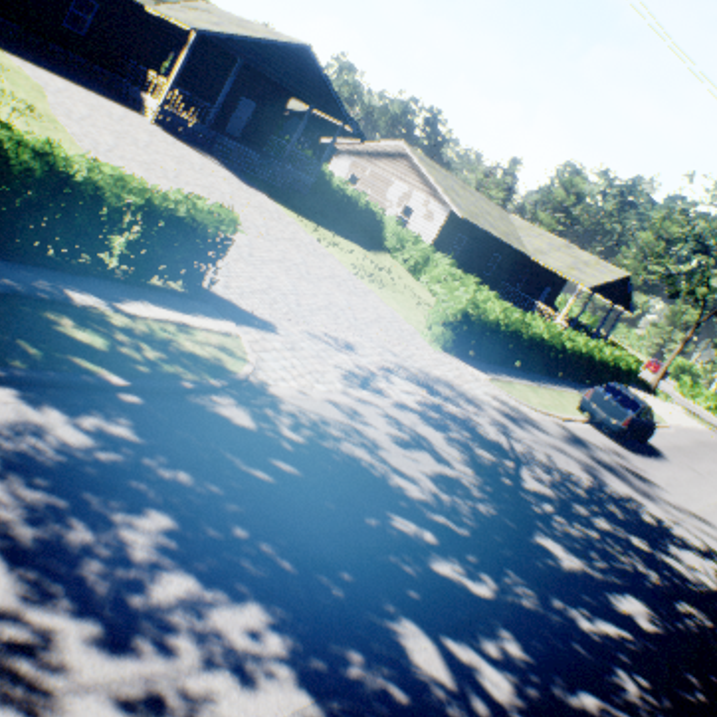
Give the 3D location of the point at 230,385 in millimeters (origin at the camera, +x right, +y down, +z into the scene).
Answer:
(-1977, 335, 10035)

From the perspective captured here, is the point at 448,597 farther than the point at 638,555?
No

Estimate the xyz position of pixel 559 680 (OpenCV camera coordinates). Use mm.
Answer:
(2269, 3522, 7887)

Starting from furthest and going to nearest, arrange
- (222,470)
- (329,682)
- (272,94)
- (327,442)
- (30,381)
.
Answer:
(272,94) → (327,442) → (222,470) → (30,381) → (329,682)

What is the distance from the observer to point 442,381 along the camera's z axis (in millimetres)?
17429

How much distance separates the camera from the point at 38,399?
723 centimetres

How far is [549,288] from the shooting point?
4989 cm

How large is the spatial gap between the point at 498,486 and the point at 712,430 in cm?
4055

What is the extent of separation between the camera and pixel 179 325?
10937 mm

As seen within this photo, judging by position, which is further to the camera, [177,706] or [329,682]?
[329,682]

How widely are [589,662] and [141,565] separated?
5766 millimetres

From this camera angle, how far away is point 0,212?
9.43 metres

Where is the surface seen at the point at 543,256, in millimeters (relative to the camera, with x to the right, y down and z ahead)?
(12637, -7164, 42615)

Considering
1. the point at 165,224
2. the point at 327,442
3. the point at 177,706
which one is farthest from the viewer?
the point at 165,224

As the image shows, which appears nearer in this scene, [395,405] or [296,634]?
[296,634]

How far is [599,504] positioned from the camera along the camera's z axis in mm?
15019

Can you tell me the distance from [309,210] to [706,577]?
22.7 metres

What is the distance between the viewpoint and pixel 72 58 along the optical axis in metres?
26.6

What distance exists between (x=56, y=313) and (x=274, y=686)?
5.85 meters

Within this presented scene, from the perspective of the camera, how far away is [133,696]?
4.86 m

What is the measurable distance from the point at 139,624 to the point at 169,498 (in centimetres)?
170

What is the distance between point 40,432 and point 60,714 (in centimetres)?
304

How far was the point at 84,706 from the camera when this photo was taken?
4.61 metres
